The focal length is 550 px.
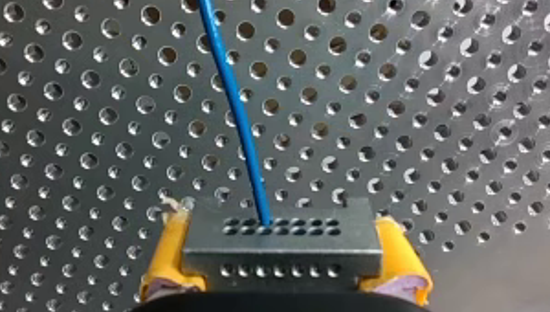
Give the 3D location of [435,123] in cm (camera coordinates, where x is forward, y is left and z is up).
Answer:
(28.3, -8.2, 1.6)

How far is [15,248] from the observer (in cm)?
31.3

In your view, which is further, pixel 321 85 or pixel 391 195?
pixel 391 195

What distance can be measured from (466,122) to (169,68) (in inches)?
5.99

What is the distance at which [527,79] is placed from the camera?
273mm

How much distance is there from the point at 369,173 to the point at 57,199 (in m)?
0.168

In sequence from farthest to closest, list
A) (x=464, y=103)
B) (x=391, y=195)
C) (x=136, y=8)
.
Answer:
1. (x=391, y=195)
2. (x=464, y=103)
3. (x=136, y=8)

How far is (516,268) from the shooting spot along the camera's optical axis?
0.321 metres

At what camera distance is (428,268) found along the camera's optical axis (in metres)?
0.322

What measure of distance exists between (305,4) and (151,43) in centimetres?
7.6

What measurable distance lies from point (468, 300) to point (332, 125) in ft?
0.462

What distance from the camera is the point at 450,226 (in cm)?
30.8

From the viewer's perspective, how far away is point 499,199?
0.302 metres

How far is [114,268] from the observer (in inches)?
12.55

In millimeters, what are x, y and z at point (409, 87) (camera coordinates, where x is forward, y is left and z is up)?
(277, -68, 35)

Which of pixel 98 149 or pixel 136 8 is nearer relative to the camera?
pixel 136 8

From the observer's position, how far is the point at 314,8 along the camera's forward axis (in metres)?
0.258
